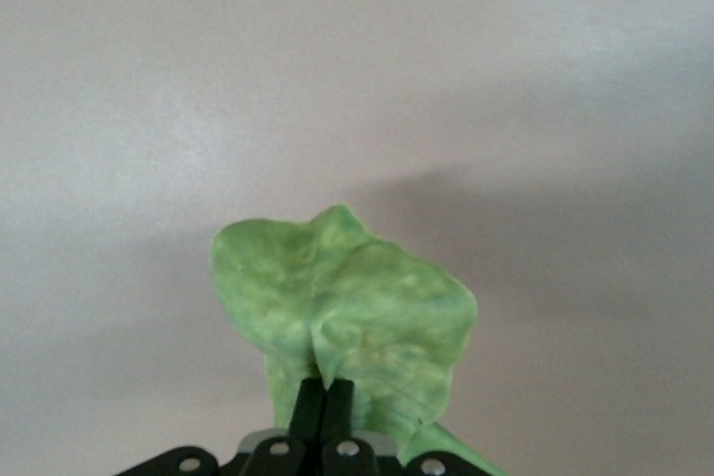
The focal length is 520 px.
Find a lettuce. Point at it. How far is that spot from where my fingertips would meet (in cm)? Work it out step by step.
Where the fingertips would meet: at (326, 425), depth: about 16.4 cm
Lettuce: at (329, 297), depth: about 15.0 cm
Forward = object depth - fingertip depth = 15.0 - 16.4 = -1.4 cm
Right of the fingertips: about 0.2 cm
Down from the fingertips: about -4.3 cm
Total distance = sqrt(forward^2 + right^2 + down^2) = sqrt((-1.4)^2 + 0.2^2 + (-4.3)^2) = 4.5 cm
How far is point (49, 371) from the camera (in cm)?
33.9
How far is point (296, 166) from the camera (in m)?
0.31
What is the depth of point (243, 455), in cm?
12.2
